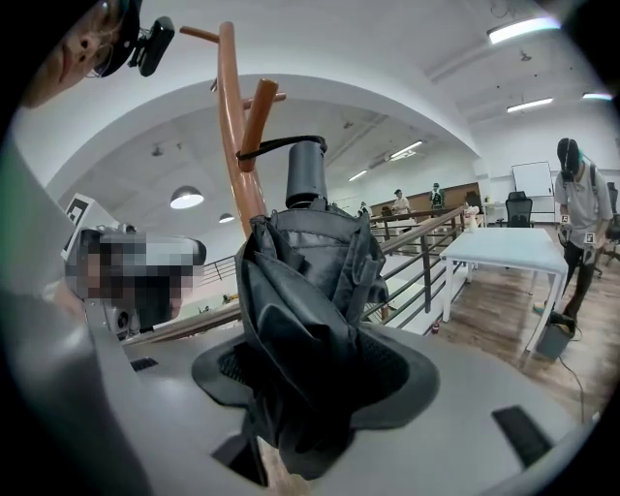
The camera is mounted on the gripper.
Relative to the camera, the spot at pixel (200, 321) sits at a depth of 60.9 cm.
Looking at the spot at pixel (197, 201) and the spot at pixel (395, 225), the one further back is the spot at pixel (395, 225).
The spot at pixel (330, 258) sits 9.4 cm from the camera.
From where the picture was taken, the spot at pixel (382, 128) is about 319.5 cm away.
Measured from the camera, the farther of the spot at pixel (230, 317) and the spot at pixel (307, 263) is the spot at pixel (230, 317).
